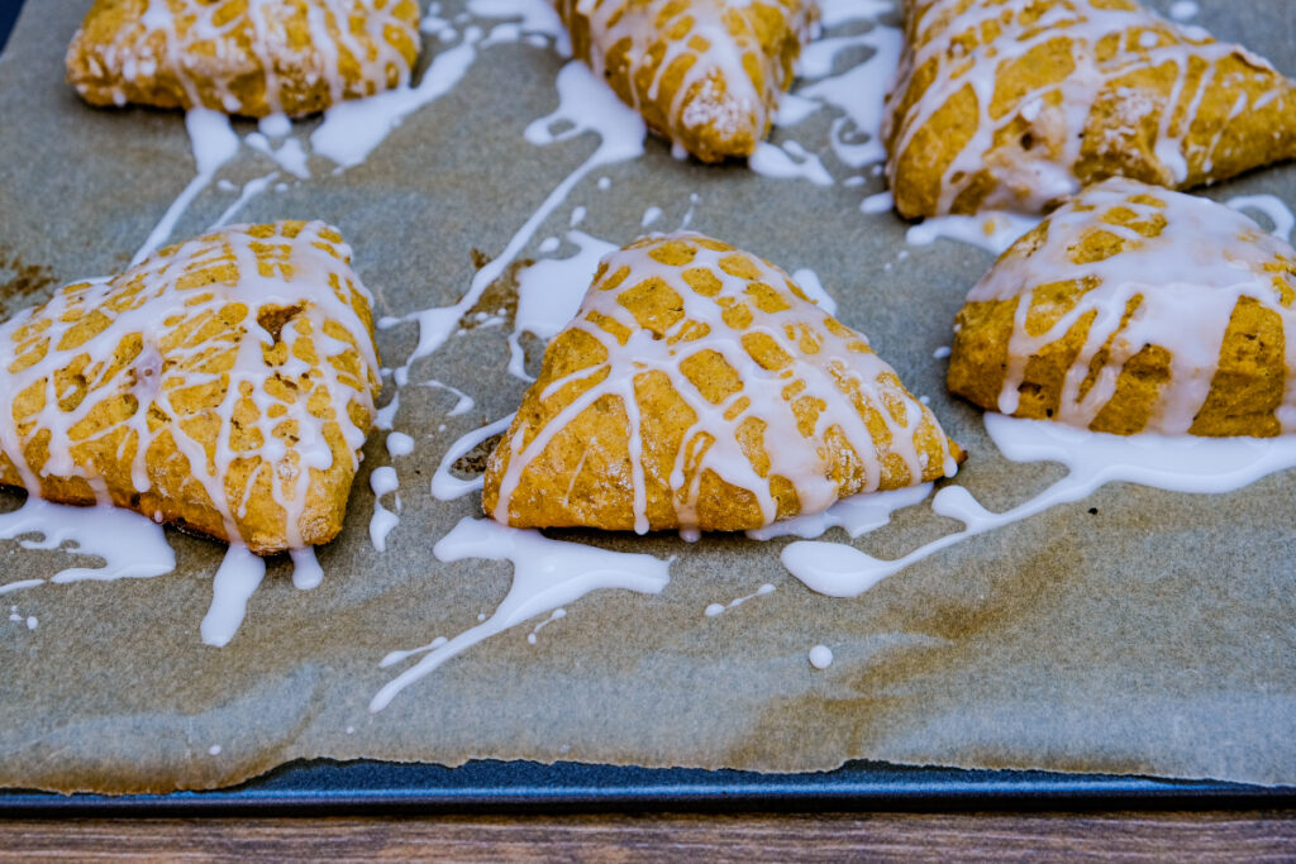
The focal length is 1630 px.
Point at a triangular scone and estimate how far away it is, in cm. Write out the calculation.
Location: (704, 402)
Edges: (518, 415), (925, 407)
Span in the image = sqrt((925 - 518)^2 + (415 - 407)^2) = 407 px
Actual span: about 8.8 cm
Depth = focal length * actual span / span in the image = 1630 * 8.8 / 407 = 35.2 cm
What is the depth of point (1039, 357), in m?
0.362
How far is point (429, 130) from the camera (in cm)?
44.2
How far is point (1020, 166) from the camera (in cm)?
40.5
